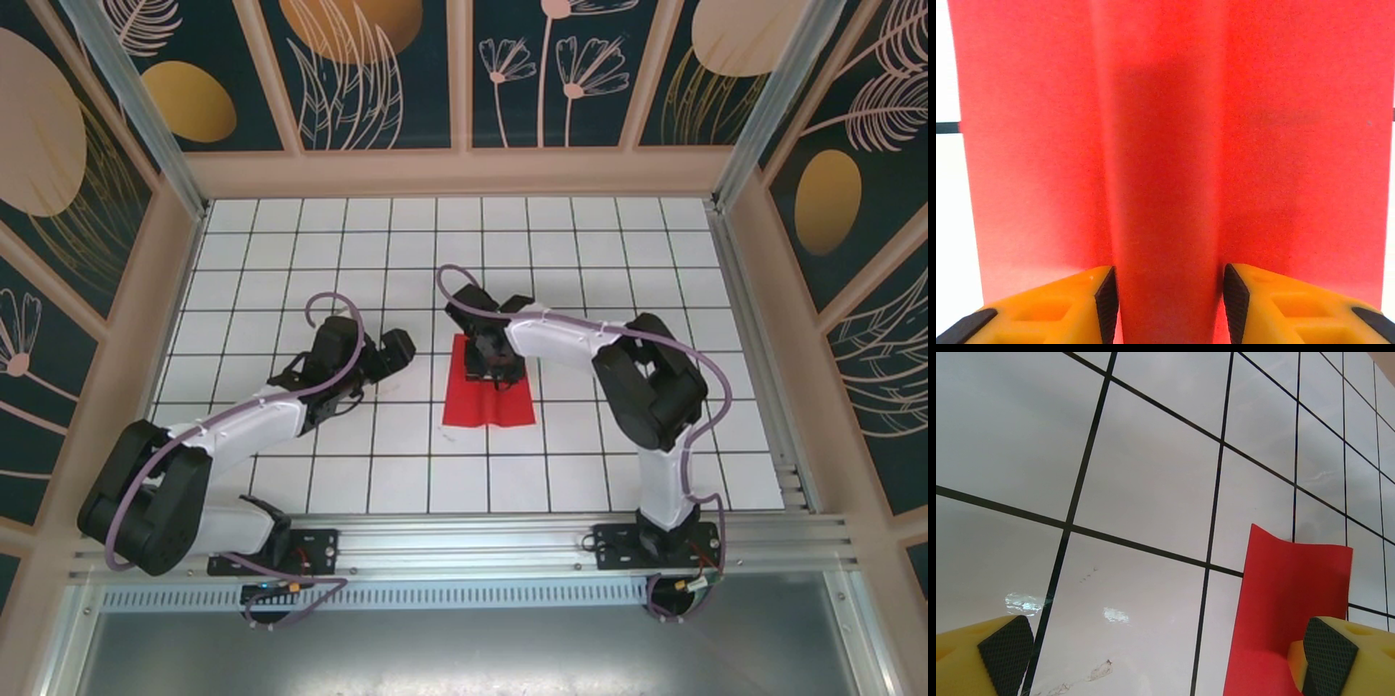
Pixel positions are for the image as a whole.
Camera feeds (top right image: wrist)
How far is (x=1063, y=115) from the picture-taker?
88mm

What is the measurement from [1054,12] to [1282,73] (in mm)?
68

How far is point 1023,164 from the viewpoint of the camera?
0.093 meters

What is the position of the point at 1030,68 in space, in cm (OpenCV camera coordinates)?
(-4.1, -3.2, 8.5)

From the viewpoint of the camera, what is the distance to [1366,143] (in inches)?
3.34

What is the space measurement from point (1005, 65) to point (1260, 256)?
0.332 feet

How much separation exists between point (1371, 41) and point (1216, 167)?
2.19 inches

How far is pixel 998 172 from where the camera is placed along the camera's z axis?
0.094 meters

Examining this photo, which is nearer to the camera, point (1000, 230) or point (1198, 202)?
point (1198, 202)

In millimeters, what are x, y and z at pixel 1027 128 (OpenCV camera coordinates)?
(-44, -15, 90)

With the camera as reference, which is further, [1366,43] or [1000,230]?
[1000,230]

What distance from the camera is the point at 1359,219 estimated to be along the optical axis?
90 mm

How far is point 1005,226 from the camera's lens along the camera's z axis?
3.86 inches

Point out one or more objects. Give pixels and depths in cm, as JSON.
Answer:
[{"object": "ridge", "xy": [1166, 179], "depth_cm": 7.4}, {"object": "sheet", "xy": [1294, 143], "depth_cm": 8.6}]

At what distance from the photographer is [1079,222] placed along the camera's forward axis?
0.095 m

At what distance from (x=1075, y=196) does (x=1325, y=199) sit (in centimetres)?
8.0

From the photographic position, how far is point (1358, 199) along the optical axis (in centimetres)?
8.9
